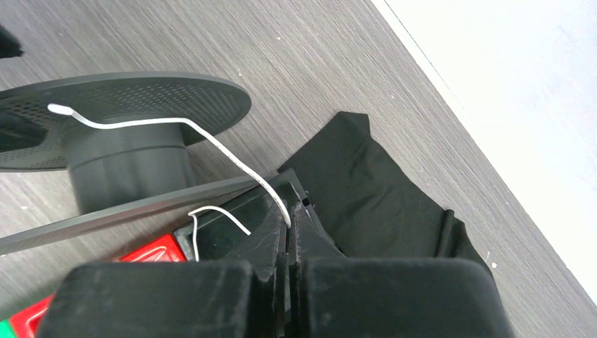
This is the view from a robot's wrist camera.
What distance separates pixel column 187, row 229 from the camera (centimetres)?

About 25.6 cm.

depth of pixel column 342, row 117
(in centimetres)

The camera is 38.2 cm from pixel column 342, row 117.

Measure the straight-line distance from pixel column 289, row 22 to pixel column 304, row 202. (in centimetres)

24.6 cm or so.

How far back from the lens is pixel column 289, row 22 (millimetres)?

Roughly 393 mm from the viewpoint.

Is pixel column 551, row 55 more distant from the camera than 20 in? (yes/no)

no

